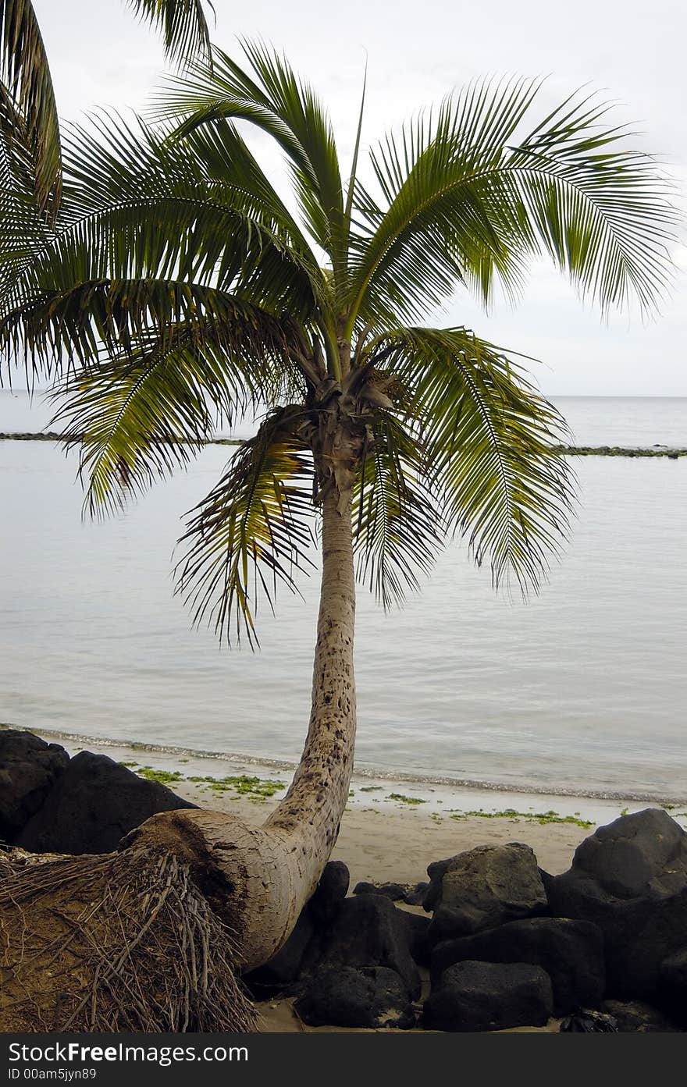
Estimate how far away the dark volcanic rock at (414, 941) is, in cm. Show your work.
Edges: (410, 912), (424, 965)
Real size ≈ 34.2 cm
Size in pixels = √((424 - 410)² + (965 - 912)²) = 55 px
Focal length ≈ 980 px
Depth = focal length × real size / size in pixels = 980 × 34.2 / 55 = 609.4 cm
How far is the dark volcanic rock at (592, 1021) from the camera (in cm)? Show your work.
Edges: (560, 1022), (617, 1022)
Real size ≈ 29.6 cm
Size in pixels = 617 - 560 = 57 px
Depth = focal length × real size / size in pixels = 980 × 29.6 / 57 = 508.9 cm
